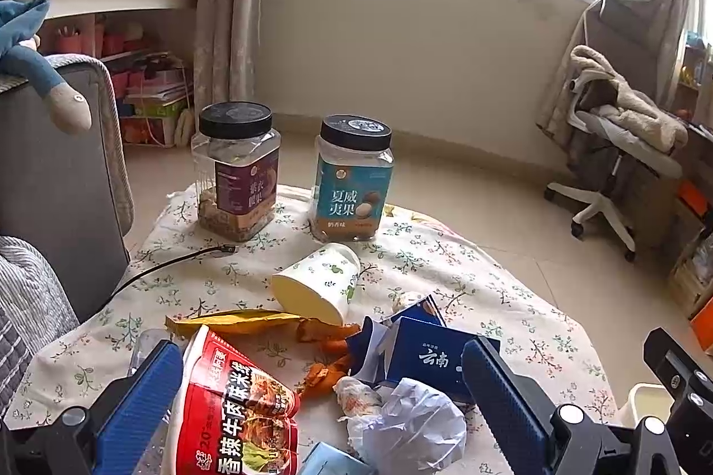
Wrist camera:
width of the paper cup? 7.6 cm
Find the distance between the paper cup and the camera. 33.6 cm
